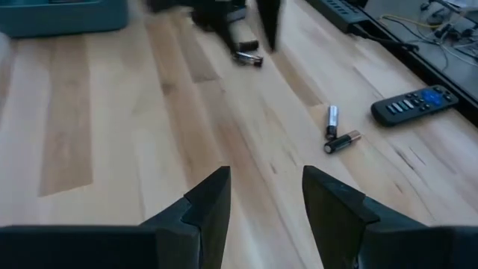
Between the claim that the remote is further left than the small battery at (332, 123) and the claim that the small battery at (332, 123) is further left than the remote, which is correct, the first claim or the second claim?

the second claim

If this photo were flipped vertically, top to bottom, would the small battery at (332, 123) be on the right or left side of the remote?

left

